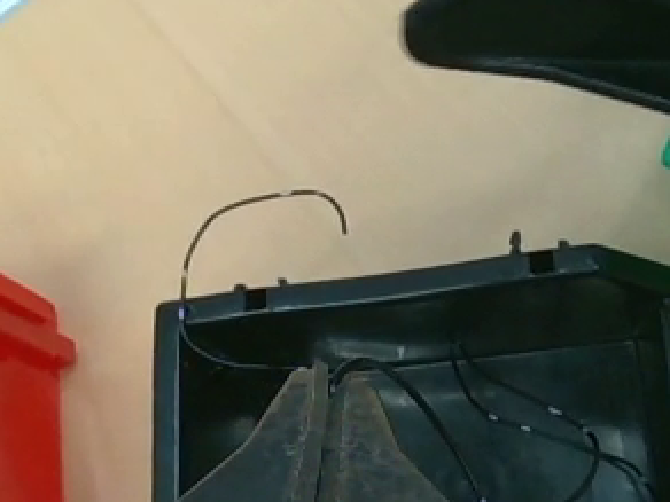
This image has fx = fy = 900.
When point x=285, y=72 and point x=650, y=152 are compared by distance to the camera, the closer is point x=650, y=152.
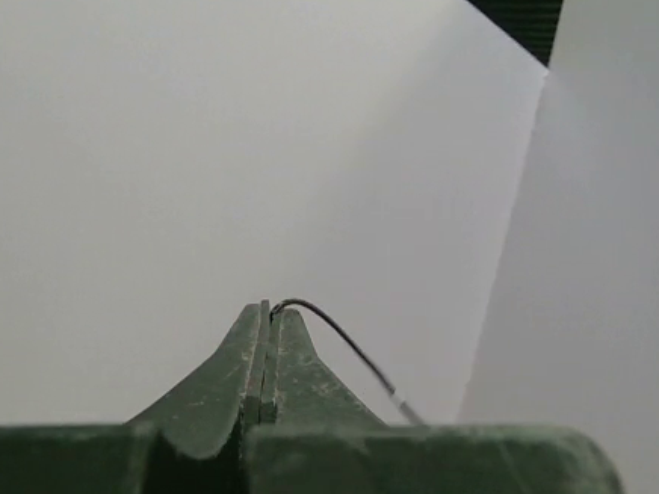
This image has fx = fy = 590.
When point x=292, y=144 and point x=495, y=262 are compared by distance to the camera, the closer is point x=292, y=144.
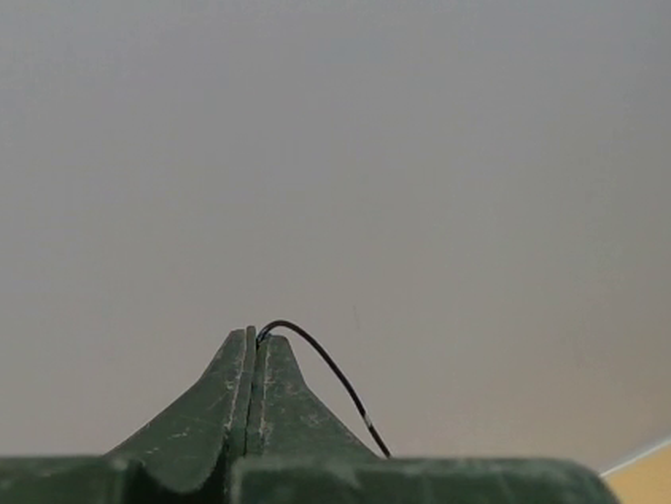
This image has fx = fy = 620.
When point x=635, y=382 and point x=368, y=155 are compared by distance to the camera, the closer is point x=368, y=155.
